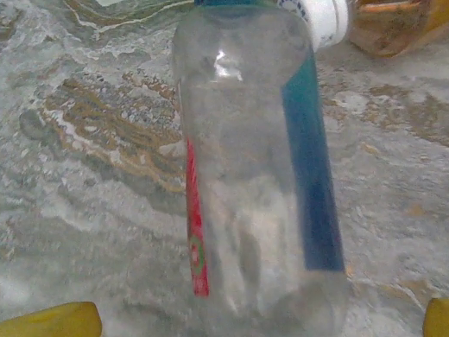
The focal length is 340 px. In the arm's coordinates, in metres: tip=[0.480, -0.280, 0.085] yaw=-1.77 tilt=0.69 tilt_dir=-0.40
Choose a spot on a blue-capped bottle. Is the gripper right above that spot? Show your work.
Blue-capped bottle: at (269, 277)
Spot straight below the gripper: (253, 314)
Gap right in the image ≈ 0.005 m
Gap up in the image ≈ 0.011 m
Image right, in the arm's axes = (cos(yaw), sin(yaw)) = (cos(-1.77), sin(-1.77)) = (-0.198, -0.980)
Image up, in the arm's axes = (-sin(yaw), cos(yaw)) = (0.980, -0.198)
Move = gap right × image right + gap up × image up = 0.005 × (-0.198, -0.980) + 0.011 × (0.980, -0.198) = (0.010, -0.007) m
Target = tip + move = (0.480, -0.280) + (0.010, -0.007) = (0.490, -0.287) m
Length of the move = √(0.010² + (-0.007)²) = 0.012 m
Lined up (within 0.02 m)? 0.012 < 0.02, so yes
